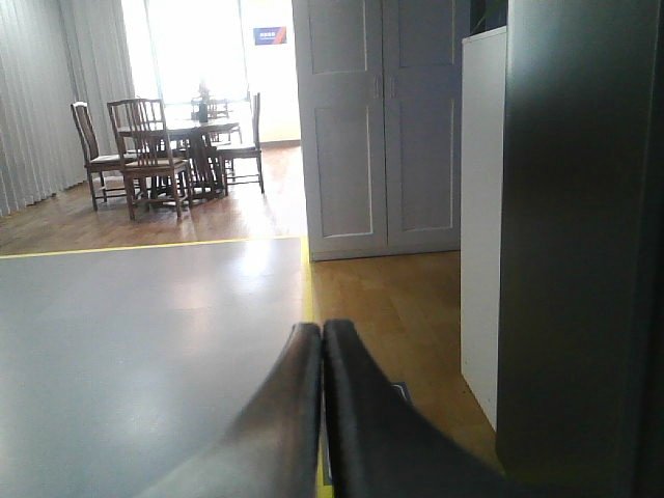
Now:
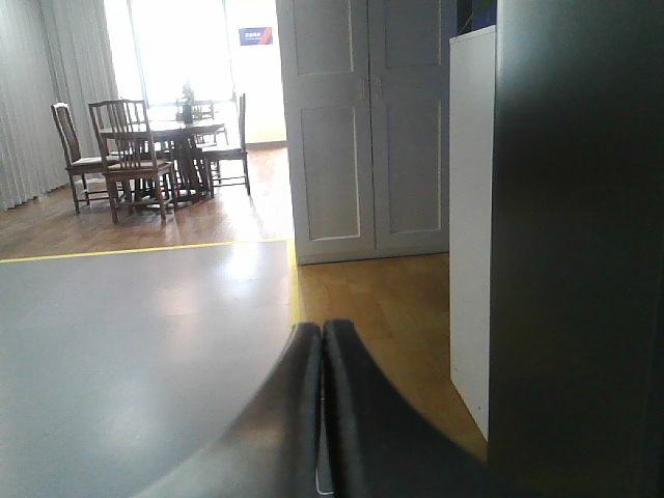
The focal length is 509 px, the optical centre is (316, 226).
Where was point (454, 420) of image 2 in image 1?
[464, 411]
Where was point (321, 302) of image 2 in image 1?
[333, 297]
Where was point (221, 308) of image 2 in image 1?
[236, 302]
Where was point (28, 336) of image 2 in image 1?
[50, 327]
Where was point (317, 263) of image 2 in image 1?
[330, 259]
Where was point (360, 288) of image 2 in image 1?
[372, 285]
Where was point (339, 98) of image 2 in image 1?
[353, 97]
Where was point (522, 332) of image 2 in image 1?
[530, 323]
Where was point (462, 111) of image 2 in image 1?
[474, 110]
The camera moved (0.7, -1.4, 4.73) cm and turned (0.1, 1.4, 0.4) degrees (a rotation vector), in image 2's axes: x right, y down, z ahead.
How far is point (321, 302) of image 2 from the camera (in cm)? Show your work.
Match in image 1: (333, 297)
Lens distortion: small
With the camera's turn undone = (333, 297) rotated by (-0.1, -1.4, -0.4) degrees = (321, 298)
Shift in y = 298 - 302 = -4 px, too small to triangulate
Depth ≈ 242.1 cm
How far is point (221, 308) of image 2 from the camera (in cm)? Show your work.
Match in image 1: (236, 302)
Lens distortion: small
With the camera's turn undone = (236, 302) rotated by (-0.1, -1.4, -0.4) degrees = (224, 304)
Shift in y = 304 - 308 = -4 px, too small to triangulate
Depth ≈ 246.9 cm
